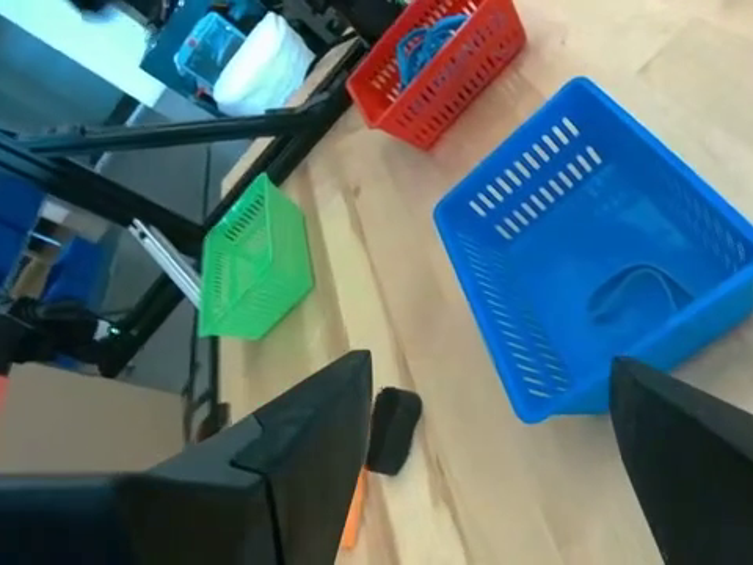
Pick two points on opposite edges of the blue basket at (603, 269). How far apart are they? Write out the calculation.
Real size ≈ 11.3 cm
Edges: (490, 353), (690, 168)
Size in pixels = √((690 − 490)² + (353 − 168)²) = 272 px
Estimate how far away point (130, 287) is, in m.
3.59
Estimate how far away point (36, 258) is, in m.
3.60
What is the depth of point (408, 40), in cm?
44.9
